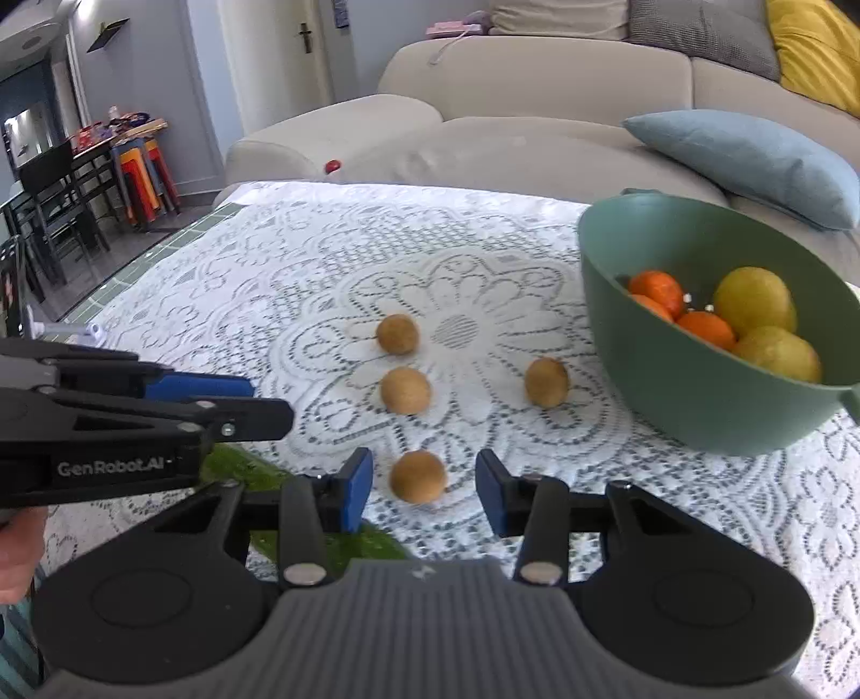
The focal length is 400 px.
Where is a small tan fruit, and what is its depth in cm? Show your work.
Location: (419, 479)
Opposite edges: (399, 498), (438, 459)
Size in the image = √((438 - 399)² + (498 - 459)²) = 55 px
Real size ≈ 2.5 cm
Depth = focal length × real size / size in the image = 400 × 2.5 / 55 = 18.2 cm
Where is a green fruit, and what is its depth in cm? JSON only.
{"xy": [751, 297], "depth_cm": 18.5}
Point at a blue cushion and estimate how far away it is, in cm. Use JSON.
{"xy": [736, 154], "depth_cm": 42.3}
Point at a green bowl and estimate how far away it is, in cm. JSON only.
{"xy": [709, 399], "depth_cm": 13.3}
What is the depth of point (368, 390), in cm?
24.1
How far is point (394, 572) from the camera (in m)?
0.055
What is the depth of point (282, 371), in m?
0.263
